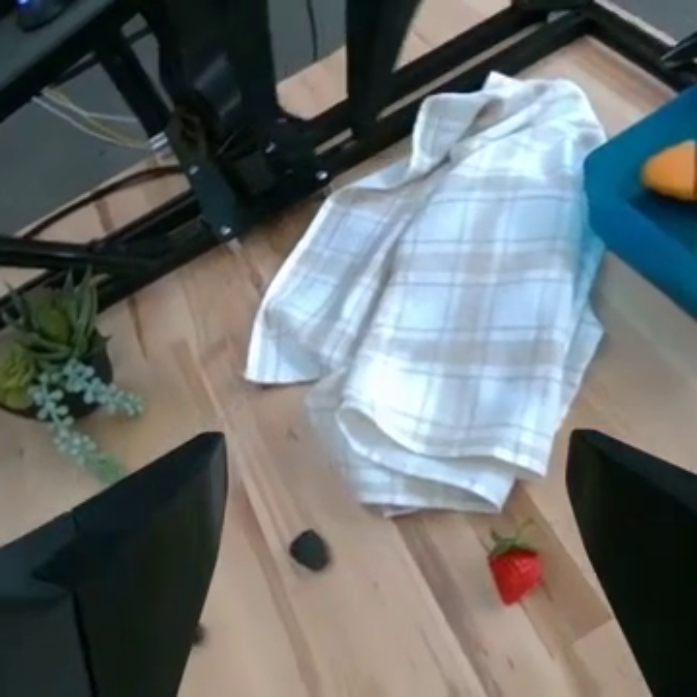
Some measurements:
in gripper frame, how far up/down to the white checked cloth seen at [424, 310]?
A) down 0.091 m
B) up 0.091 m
A)
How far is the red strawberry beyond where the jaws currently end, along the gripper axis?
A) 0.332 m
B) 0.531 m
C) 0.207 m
C)
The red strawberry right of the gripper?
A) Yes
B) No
A)
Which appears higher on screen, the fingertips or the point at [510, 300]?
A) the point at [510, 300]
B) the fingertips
A)
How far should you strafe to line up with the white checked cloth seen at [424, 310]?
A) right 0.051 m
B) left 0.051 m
A)
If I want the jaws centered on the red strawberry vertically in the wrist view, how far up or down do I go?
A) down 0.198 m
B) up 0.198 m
A)
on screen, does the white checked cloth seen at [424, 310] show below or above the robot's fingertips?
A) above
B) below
A)
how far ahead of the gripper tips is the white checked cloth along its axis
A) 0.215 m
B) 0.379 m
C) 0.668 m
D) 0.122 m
B)
